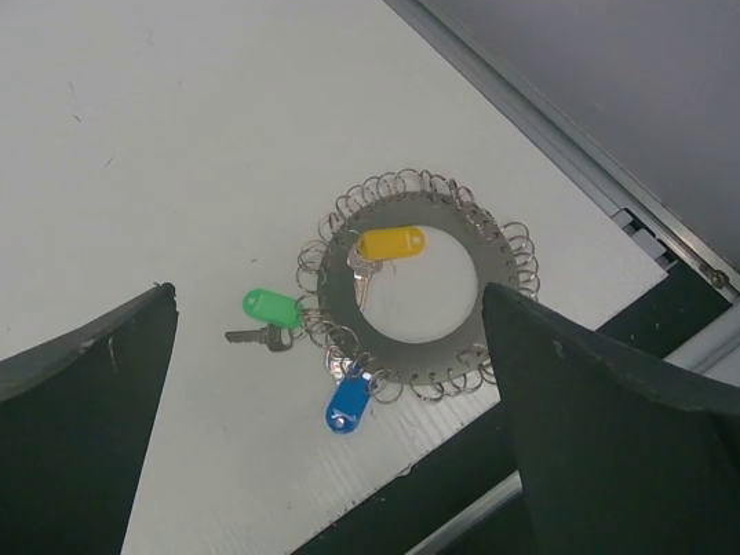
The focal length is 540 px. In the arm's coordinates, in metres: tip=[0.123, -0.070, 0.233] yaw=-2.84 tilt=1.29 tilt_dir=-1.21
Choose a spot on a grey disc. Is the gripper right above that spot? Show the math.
Grey disc: at (427, 362)
Going straight down, the gripper lands at: (400, 388)
Error right in the image ≈ 0.019 m
Error up in the image ≈ 0.016 m
Image right, in the arm's axes = (cos(yaw), sin(yaw)) = (cos(-2.84), sin(-2.84)) = (-0.955, -0.297)
Image up, in the arm's axes = (-sin(yaw), cos(yaw)) = (0.297, -0.955)
Move = error right × image right + error up × image up = 0.019 × (-0.955, -0.297) + 0.016 × (0.297, -0.955) = (-0.013, -0.021) m
Goal = tip + move = (0.123, -0.070) + (-0.013, -0.021) = (0.110, -0.091) m
Distance to move = √((-0.013)² + (-0.021)²) = 0.025 m
Lined up (within 0.02 m)? 0.025 ≥ 0.02, so no
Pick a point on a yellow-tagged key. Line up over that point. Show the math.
Yellow-tagged key: at (400, 241)
Going straight down, the gripper lands at: (400, 388)
Error right in the image ≈ 0.006 m
Error up in the image ≈ 0.102 m
Image right, in the arm's axes = (cos(yaw), sin(yaw)) = (cos(-2.84), sin(-2.84)) = (-0.955, -0.297)
Image up, in the arm's axes = (-sin(yaw), cos(yaw)) = (0.297, -0.955)
Move = error right × image right + error up × image up = 0.006 × (-0.955, -0.297) + 0.102 × (0.297, -0.955) = (0.025, -0.099) m
Goal = tip + move = (0.123, -0.070) + (0.025, -0.099) = (0.148, -0.169) m
Distance to move = √(0.025² + (-0.099)²) = 0.102 m
Lined up before moving (within 0.02 m)? 0.102 ≥ 0.02, so no
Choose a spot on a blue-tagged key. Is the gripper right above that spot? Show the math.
Blue-tagged key: at (350, 400)
Going straight down, the gripper lands at: (400, 388)
Error right in the image ≈ -0.032 m
Error up in the image ≈ -0.007 m
Image right, in the arm's axes = (cos(yaw), sin(yaw)) = (cos(-2.84), sin(-2.84)) = (-0.955, -0.297)
Image up, in the arm's axes = (-sin(yaw), cos(yaw)) = (0.297, -0.955)
Move = error right × image right + error up × image up = -0.032 × (-0.955, -0.297) + (-0.007) × (0.297, -0.955) = (0.028, 0.016) m
Goal = tip + move = (0.123, -0.070) + (0.028, 0.016) = (0.151, -0.054) m
Distance to move = √(0.028² + 0.016²) = 0.032 m
Lined up (within 0.02 m)? 0.032 ≥ 0.02, so no
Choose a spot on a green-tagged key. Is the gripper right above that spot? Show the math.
Green-tagged key: at (265, 306)
Going straight down, the gripper lands at: (400, 388)
Error right in the image ≈ -0.095 m
Error up in the image ≈ 0.060 m
Image right, in the arm's axes = (cos(yaw), sin(yaw)) = (cos(-2.84), sin(-2.84)) = (-0.955, -0.297)
Image up, in the arm's axes = (-sin(yaw), cos(yaw)) = (0.297, -0.955)
Move = error right × image right + error up × image up = -0.095 × (-0.955, -0.297) + 0.060 × (0.297, -0.955) = (0.109, -0.029) m
Goal = tip + move = (0.123, -0.070) + (0.109, -0.029) = (0.232, -0.099) m
Distance to move = √(0.109² + (-0.029)²) = 0.113 m
Lined up (within 0.02 m)? 0.113 ≥ 0.02, so no
